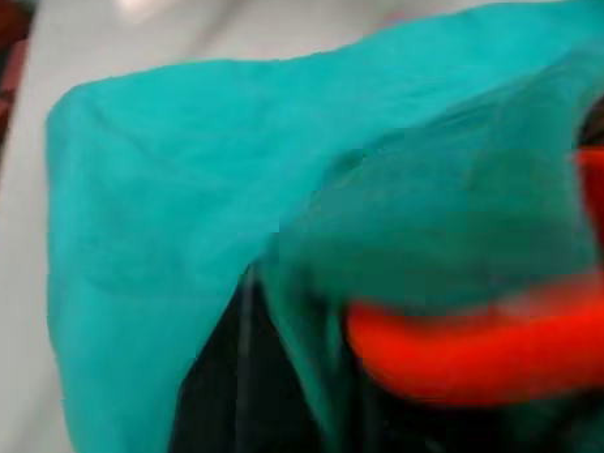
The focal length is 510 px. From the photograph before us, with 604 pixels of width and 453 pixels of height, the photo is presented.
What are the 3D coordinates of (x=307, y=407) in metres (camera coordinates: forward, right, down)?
(0.060, 0.001, 0.021)

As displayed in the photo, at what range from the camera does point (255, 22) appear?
0.739ft

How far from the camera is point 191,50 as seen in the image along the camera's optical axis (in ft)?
0.726

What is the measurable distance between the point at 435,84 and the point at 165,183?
0.090 metres

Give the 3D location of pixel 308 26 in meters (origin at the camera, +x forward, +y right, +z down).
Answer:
(0.215, 0.003, -0.086)

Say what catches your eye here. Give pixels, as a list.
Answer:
- orange drawstring (514, 343)

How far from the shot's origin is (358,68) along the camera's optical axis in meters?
0.169

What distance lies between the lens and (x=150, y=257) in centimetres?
11.1

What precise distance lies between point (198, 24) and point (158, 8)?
0.031 m

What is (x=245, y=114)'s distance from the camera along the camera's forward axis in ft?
0.512

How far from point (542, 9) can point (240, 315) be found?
0.173m

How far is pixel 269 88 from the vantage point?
165 millimetres

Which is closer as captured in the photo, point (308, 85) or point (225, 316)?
point (225, 316)

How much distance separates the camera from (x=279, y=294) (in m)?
0.071

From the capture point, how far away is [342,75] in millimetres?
168

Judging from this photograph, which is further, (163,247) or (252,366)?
(163,247)
